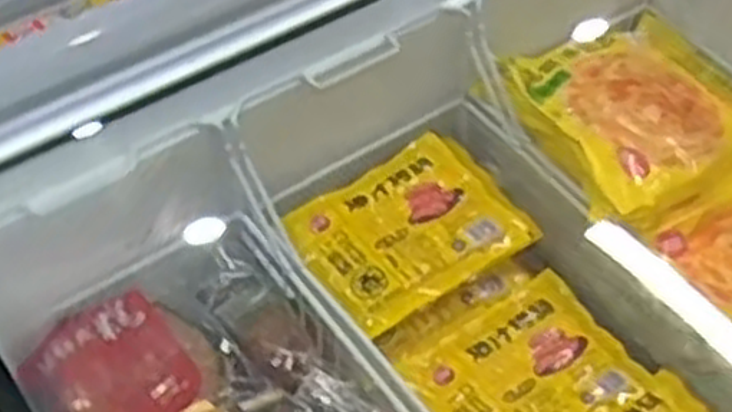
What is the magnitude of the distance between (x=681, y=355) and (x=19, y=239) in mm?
656

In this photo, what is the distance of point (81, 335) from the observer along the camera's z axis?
2.997ft

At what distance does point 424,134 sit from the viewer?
107.7 cm

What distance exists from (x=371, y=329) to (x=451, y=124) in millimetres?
294

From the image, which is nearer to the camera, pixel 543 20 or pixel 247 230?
pixel 247 230

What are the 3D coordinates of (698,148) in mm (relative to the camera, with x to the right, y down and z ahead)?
(345, -60, 1059)

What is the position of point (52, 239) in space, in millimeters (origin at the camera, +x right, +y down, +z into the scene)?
(-264, 28, 884)

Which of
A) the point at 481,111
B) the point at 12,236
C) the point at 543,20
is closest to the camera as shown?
the point at 12,236

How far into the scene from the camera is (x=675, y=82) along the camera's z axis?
111.1 cm

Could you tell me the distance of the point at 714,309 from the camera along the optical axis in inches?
38.18

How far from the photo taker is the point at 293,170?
1.145m

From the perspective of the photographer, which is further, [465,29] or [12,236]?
[465,29]

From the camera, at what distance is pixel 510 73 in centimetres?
106.0

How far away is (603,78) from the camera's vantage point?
3.591ft

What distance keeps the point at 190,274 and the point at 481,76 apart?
0.354 m

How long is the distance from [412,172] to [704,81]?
34.7 cm

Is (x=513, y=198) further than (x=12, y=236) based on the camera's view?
Yes

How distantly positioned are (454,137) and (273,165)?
203mm

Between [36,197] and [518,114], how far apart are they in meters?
0.475

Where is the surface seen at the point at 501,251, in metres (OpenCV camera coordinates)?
(0.131, 0.045, 0.995)

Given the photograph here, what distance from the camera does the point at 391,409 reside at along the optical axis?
89.5 cm

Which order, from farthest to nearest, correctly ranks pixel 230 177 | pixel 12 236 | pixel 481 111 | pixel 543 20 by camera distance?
pixel 543 20 → pixel 481 111 → pixel 230 177 → pixel 12 236

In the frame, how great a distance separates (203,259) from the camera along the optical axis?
3.274ft
